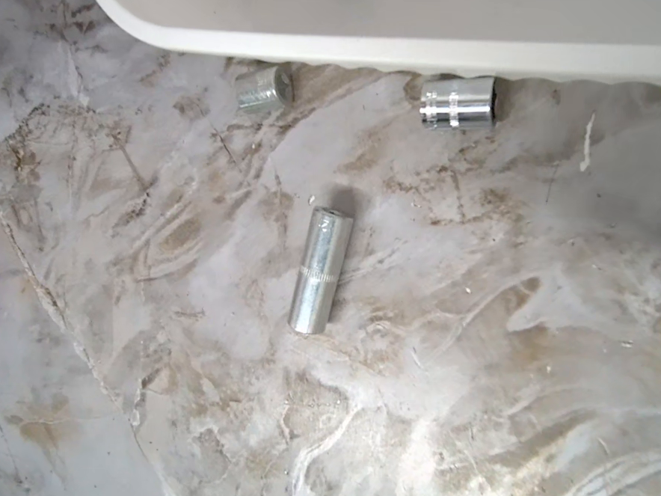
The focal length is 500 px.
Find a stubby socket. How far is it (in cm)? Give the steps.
Position in the image: (458, 102)
Edge pixels: (418, 104), (495, 101)
Size in the image = √((495 − 418)² + (104 − 101)²) = 77 px
Real size ≈ 2.7 cm
Depth = focal length × real size ÷ size in the image = 500 × 2.7 ÷ 77 = 17.5 cm
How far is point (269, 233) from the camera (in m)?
0.228
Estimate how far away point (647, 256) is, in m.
0.174
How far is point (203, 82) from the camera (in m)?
0.233
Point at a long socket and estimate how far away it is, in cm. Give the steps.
Position in the image: (320, 268)
Edge pixels: (307, 334), (334, 209)
Size in the image = √((334 − 307)² + (334 − 209)²) = 128 px
Real size ≈ 5.0 cm
Depth = focal length × real size ÷ size in the image = 500 × 5.0 ÷ 128 = 19.5 cm
